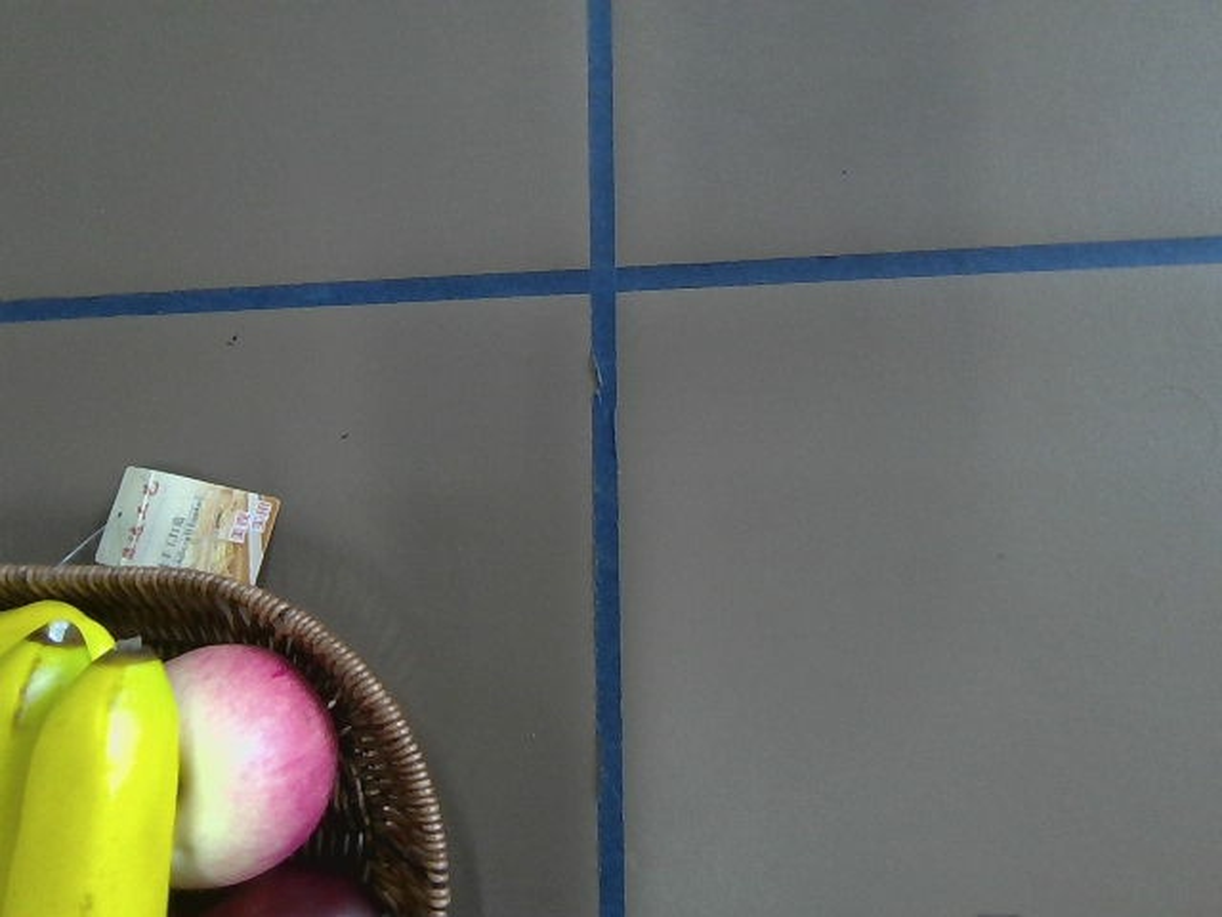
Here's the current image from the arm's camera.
Prompt: How wide does the apple seen at (256, 730) measure? Tell me briefly.
Response: Roughly 5.4cm.

Prompt: how long is the apple seen at (256, 730) actually, not in the image
Answer in a sentence.
Response: It measures roughly 7.8cm.

Prompt: Please tell me the depth of the apple seen at (256, 730) as seen from the camera. Answer in a sentence.
Response: I'd estimate 29.8cm.

